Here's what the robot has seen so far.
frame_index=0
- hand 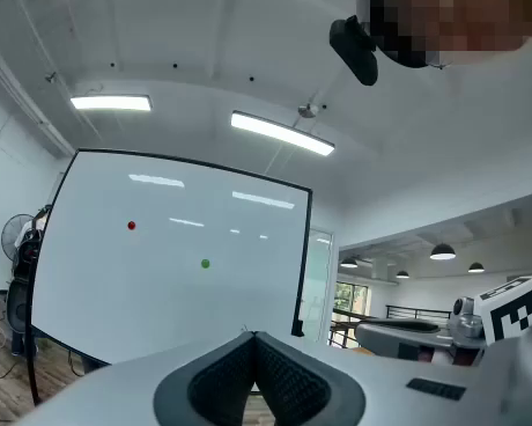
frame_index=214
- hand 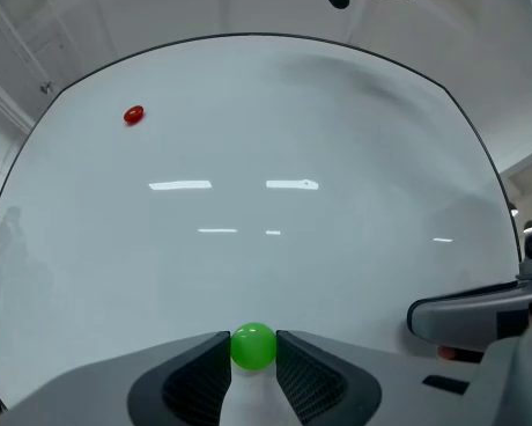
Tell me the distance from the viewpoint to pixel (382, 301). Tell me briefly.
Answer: About 11.9 cm from the camera.
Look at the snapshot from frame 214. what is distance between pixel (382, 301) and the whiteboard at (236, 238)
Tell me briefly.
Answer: Around 13.3 cm, point to point.
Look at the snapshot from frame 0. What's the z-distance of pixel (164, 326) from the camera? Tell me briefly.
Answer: That's 45.9 cm.
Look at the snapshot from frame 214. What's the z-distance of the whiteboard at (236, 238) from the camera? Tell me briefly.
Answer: It's 13.4 cm away.
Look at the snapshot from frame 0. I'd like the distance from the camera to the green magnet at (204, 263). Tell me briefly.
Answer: It's roughly 57.0 cm from the lens.
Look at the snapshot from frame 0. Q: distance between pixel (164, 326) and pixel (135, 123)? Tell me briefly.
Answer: Roughly 339.7 cm in a straight line.
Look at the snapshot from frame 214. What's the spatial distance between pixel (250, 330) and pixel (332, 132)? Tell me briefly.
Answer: My estimate is 20.6 cm.
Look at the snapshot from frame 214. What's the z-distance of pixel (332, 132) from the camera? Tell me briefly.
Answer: It's about 18.6 cm away.
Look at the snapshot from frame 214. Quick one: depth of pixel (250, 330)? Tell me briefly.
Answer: Somewhere near 9.5 cm.
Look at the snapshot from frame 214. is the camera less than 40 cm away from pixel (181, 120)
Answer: Yes.
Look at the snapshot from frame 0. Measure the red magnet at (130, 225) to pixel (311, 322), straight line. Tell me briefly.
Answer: It's about 312.2 cm.
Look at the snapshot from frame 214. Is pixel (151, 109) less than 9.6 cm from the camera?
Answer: No.
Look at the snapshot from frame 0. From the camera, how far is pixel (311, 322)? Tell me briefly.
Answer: About 265.3 cm.
